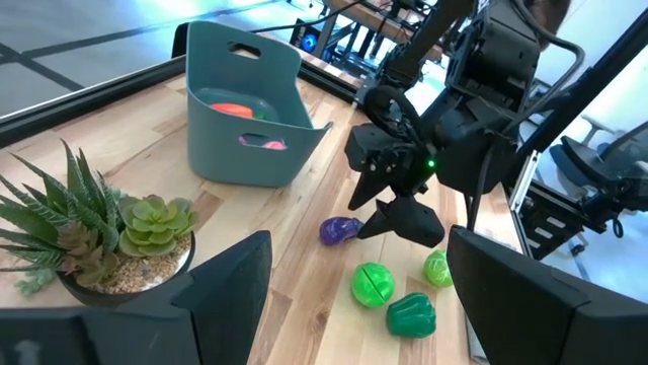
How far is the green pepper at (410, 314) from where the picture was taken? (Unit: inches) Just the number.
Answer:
14
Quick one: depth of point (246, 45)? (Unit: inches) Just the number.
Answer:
23
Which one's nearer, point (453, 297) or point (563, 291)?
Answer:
point (563, 291)
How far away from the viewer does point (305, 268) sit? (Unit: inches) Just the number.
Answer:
16
